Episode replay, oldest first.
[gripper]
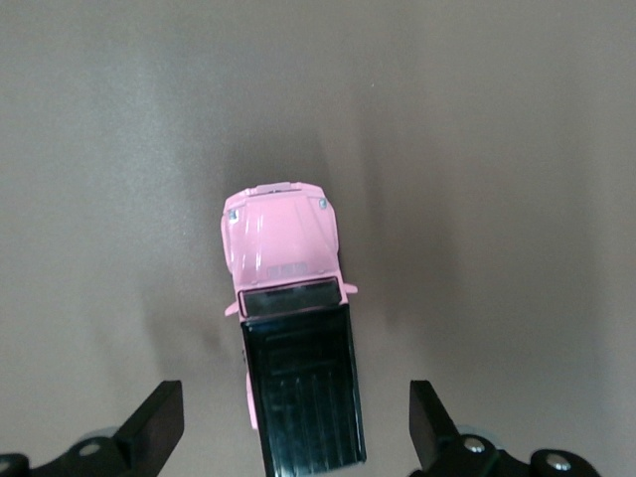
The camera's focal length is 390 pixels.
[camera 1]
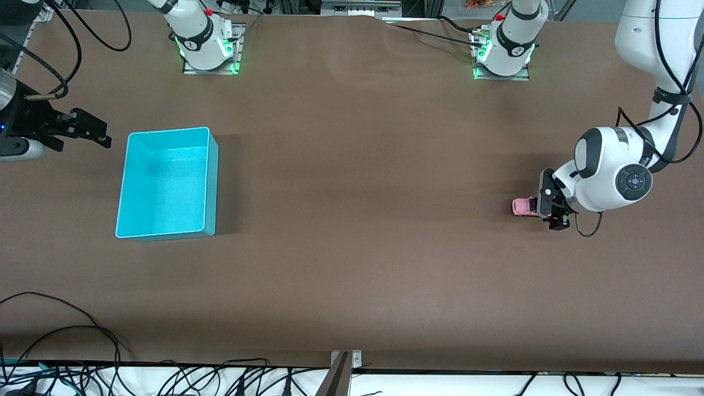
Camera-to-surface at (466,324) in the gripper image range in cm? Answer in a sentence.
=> Looking through the camera, the surface at (466,324) in the gripper image is about 21.5 cm away.
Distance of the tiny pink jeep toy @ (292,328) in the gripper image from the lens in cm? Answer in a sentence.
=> Measured from the camera, the tiny pink jeep toy @ (292,328) in the gripper image is 15.0 cm away.
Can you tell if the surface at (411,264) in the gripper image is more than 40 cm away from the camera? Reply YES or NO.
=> NO
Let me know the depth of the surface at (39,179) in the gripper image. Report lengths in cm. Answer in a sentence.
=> The z-distance from the camera to the surface at (39,179) in the gripper image is 17.1 cm.
